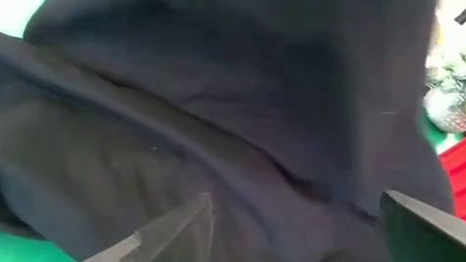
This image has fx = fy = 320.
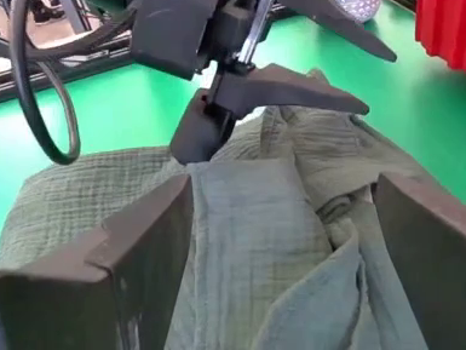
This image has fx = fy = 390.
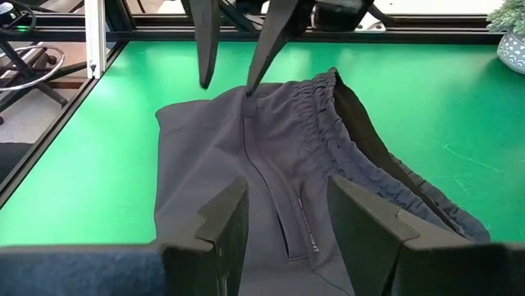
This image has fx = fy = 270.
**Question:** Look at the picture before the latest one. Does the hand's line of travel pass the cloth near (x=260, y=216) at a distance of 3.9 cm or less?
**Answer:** No.

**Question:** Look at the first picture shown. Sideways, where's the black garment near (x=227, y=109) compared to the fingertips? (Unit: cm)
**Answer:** Left: 3.5 cm.

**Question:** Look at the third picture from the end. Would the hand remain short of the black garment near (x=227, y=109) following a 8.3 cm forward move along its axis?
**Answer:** Yes.

